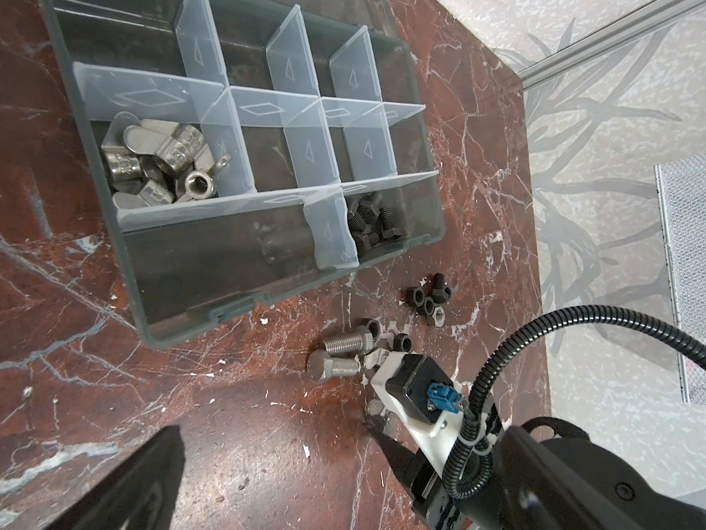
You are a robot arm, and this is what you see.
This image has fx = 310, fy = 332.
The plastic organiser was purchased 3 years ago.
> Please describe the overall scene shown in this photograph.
A transparent plastic organiser with dividers rests on a marbled surface, with metal fasteners in some of its compartments and most of the others empty. More loose fasteners lie on the surface beside it. Part of a robotic device with a ribbed black cable is visible at the lower right.
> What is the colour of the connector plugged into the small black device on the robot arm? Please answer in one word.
Blue
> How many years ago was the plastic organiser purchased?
The plastic organiser was purchased 3 years ago.
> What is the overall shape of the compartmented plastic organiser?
The organiser is rectangular.
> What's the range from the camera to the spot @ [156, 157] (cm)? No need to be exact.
Around 19 cm.
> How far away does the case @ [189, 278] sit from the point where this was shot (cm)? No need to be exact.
Around 22 cm.
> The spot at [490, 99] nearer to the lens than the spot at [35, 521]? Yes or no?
No.
